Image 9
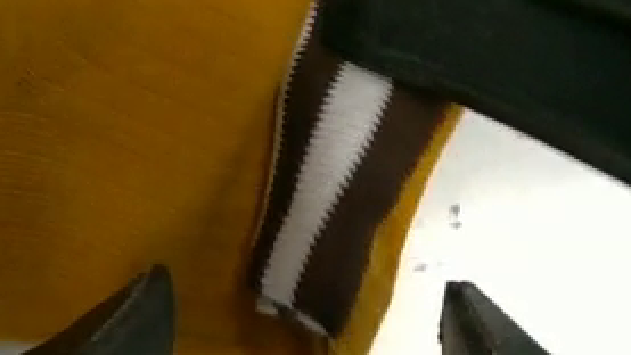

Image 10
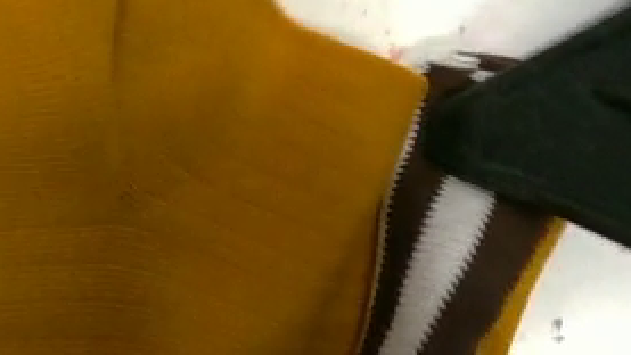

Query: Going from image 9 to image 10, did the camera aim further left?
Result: Yes
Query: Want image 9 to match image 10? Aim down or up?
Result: Up
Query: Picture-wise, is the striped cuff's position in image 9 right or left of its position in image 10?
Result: Left
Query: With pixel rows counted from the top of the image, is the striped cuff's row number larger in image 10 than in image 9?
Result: Yes
